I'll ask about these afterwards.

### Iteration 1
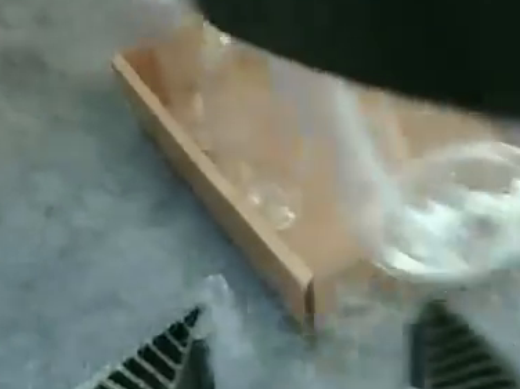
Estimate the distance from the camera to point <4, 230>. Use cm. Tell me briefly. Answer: Close to 28.5 centimetres.
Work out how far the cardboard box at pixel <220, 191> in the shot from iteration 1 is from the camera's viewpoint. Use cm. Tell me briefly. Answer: About 23.7 centimetres from the camera.
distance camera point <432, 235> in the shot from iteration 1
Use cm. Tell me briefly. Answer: It's 26.1 centimetres away.

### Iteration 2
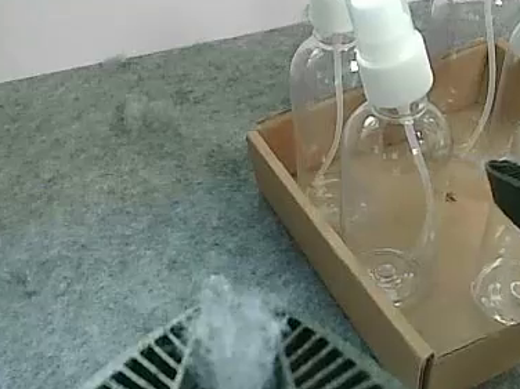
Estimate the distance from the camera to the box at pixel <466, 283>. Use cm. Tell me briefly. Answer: The camera is 28.4 centimetres from the box at pixel <466, 283>.
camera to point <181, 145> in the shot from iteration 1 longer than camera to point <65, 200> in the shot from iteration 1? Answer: No
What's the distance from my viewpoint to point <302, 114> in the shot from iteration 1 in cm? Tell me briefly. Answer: 30.8 centimetres or so.
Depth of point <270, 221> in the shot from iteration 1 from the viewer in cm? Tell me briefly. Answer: 27.2 centimetres or so.
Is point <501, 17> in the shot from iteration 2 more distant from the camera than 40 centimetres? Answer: No
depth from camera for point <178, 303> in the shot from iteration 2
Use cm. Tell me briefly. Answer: 29.4 centimetres from the camera.
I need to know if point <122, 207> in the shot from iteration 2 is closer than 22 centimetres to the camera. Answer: No
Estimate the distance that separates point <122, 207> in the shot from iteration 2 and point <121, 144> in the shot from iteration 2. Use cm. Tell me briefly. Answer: The distance is about 5.6 centimetres.
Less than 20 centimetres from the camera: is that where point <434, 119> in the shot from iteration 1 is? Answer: No
